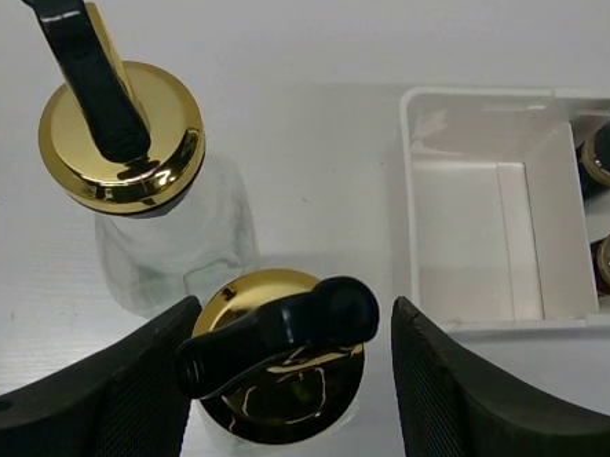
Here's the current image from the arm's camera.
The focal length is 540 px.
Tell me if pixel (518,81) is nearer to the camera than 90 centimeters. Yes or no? Yes
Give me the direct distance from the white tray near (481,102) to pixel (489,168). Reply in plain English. The white tray near (481,102) and pixel (489,168) sit about 9.0 centimeters from each other.
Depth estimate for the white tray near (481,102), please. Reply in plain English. The white tray near (481,102) has a depth from the camera of 33.0 centimeters.
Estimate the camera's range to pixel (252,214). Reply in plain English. In camera coordinates, pixel (252,214) has a depth of 38.6 centimeters.
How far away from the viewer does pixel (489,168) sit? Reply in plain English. In this image, the depth of pixel (489,168) is roughly 40.7 centimeters.
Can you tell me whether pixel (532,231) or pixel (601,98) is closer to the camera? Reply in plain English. Looking at pixel (532,231) and pixel (601,98), the camera sits closer to pixel (601,98).
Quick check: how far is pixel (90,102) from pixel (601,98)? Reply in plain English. The segment joining pixel (90,102) and pixel (601,98) has a length of 32.4 centimeters.
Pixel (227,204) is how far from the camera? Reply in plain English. Pixel (227,204) is at a depth of 17.6 centimeters.
